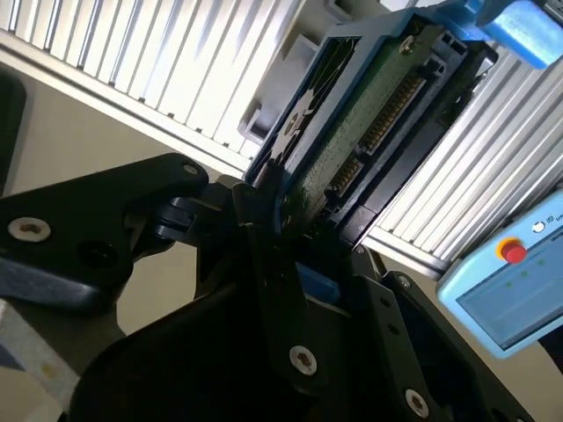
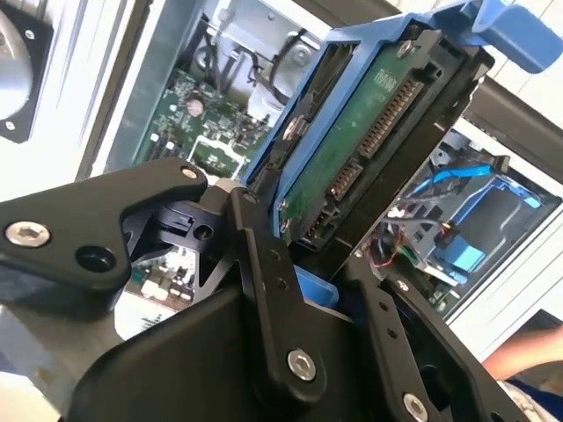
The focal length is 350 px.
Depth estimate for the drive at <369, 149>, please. 105 mm
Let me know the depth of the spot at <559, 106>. 451 mm
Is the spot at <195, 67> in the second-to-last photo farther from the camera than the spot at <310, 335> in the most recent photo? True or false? True
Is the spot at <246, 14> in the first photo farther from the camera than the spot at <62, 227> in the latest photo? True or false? True
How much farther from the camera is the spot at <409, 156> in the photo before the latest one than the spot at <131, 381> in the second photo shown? 52 mm
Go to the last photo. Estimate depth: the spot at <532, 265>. 580 mm
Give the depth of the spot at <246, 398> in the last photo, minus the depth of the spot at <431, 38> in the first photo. -37 mm
